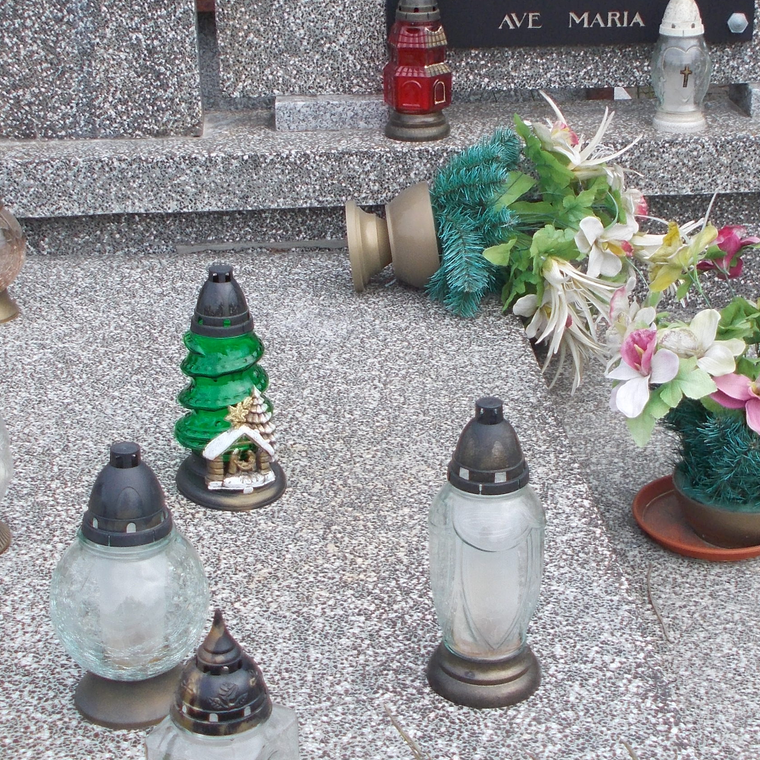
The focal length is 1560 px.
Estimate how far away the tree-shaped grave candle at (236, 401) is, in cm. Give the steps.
Endpoints: (214, 263), (256, 509)
True size ~ 31.6 cm
Apparent size = sqrt((256 - 214)**2 + (509 - 263)**2) = 250 px
Distance = focal length * true size / apparent size = 1560 * 31.6 / 250 = 197.2 cm
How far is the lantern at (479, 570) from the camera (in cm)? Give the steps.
Endpoints: (489, 397), (485, 707)
True size ~ 31.6 cm
Apparent size = sqrt((489 - 485)**2 + (707 - 397)**2) = 310 px
Distance = focal length * true size / apparent size = 1560 * 31.6 / 310 = 159.0 cm
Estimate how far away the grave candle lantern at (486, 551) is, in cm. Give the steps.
Endpoints: (488, 395), (484, 707)
True size ~ 31.8 cm
Apparent size = sqrt((488 - 484)**2 + (707 - 395)**2) = 312 px
Distance = focal length * true size / apparent size = 1560 * 31.8 / 312 = 159.0 cm
